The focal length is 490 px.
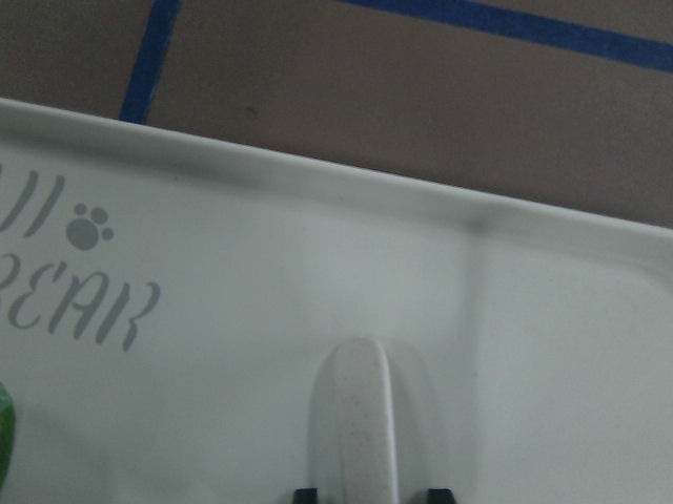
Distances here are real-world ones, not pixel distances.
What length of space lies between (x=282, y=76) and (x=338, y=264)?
2.70 inches

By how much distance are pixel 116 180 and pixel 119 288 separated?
3.7 cm

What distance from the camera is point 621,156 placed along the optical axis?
16.3 centimetres

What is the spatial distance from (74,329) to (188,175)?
64 millimetres

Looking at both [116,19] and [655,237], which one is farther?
[116,19]

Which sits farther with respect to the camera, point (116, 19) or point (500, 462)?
point (116, 19)

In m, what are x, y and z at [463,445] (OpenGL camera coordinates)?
(0.040, -0.060, -0.154)

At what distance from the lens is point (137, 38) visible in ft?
0.570

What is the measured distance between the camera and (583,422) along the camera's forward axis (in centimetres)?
15.3

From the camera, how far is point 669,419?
0.152m

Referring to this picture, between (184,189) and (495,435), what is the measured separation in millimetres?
129

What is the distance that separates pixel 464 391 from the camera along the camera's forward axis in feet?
0.510

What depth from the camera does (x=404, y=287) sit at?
160mm

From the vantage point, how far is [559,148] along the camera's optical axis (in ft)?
0.537

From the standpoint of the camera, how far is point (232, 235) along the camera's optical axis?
0.537 feet

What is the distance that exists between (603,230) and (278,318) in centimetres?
10.6

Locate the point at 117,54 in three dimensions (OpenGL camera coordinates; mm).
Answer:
(-78, 71, -173)

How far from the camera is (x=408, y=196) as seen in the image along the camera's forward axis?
158 mm

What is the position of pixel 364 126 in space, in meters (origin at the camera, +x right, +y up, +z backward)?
(0.009, 0.044, -0.167)

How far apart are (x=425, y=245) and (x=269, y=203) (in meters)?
0.054
